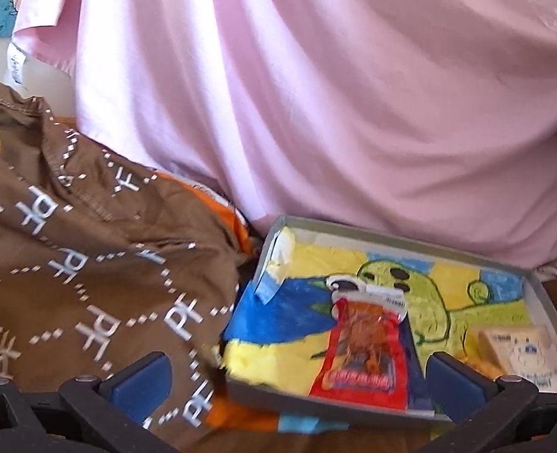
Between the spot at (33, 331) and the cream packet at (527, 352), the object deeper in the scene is the cream packet at (527, 352).
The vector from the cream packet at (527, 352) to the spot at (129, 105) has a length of 527 mm.
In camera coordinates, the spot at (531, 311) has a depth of 426 mm.
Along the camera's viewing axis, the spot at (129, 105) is 453 mm out.
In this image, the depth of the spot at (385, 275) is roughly 460 mm.
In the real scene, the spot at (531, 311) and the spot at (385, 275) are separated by 200 mm, point to point.
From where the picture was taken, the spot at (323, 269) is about 459 mm away.
